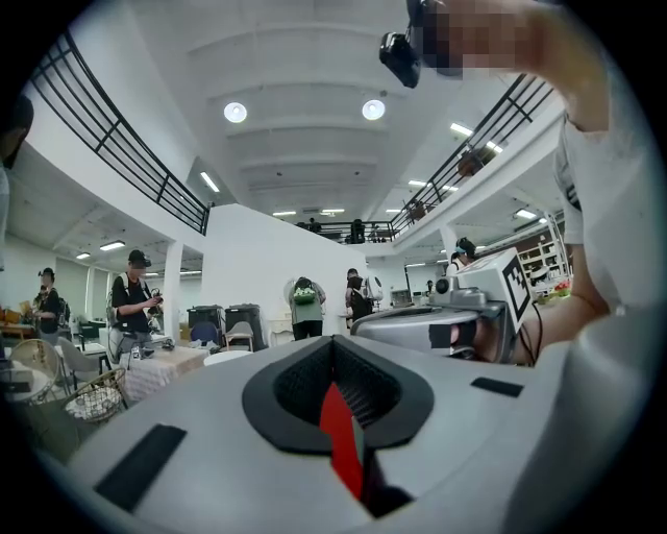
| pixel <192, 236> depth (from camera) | 2.59m |
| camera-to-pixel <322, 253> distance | 3.27m |
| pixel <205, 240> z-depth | 2.95m |
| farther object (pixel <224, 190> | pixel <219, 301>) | pixel <224, 190> |
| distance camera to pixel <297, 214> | 6.20m |
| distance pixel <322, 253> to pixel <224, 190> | 3.96m |
